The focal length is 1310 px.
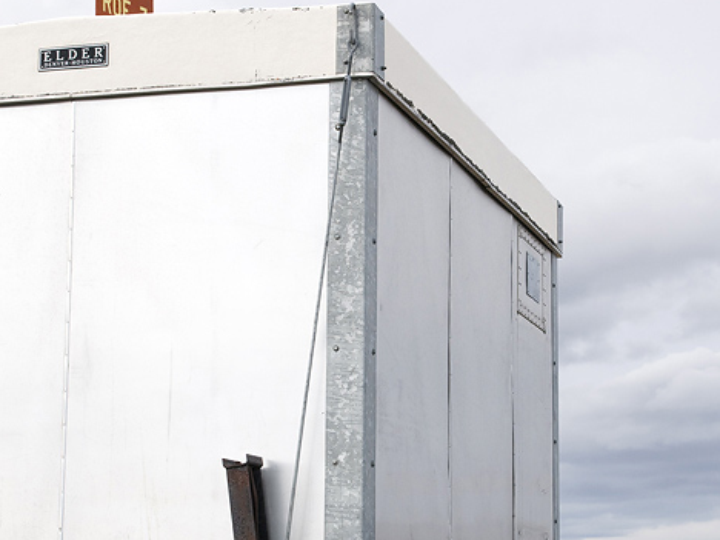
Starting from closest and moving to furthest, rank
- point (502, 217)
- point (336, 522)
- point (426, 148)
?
point (336, 522), point (426, 148), point (502, 217)

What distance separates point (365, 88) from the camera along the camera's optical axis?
7536mm

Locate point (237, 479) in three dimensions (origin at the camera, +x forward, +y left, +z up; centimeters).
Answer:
(706, 66, -113)

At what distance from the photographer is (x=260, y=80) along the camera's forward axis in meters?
7.74

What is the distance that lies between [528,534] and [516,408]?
104 cm

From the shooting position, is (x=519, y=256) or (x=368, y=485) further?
(x=519, y=256)

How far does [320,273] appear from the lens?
736 centimetres

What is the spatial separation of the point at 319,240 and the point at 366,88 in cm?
92

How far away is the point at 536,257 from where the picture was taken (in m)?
11.1

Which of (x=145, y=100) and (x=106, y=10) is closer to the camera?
(x=145, y=100)

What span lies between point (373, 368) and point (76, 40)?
2809 millimetres

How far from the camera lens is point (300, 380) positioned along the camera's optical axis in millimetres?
7285

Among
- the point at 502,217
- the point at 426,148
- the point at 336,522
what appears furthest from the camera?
the point at 502,217

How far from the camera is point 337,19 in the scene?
300 inches

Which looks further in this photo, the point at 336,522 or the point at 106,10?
the point at 106,10

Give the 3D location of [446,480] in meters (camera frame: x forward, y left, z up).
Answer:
(8.43, -0.56, -1.36)

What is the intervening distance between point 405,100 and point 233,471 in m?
2.52

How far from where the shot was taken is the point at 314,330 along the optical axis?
729 centimetres

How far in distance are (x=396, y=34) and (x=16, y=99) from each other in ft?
7.88

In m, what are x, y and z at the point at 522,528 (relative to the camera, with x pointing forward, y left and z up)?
(10.17, -1.27, -2.02)

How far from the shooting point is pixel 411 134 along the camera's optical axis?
8251 millimetres

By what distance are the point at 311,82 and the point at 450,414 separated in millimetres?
2406

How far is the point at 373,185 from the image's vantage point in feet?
24.6
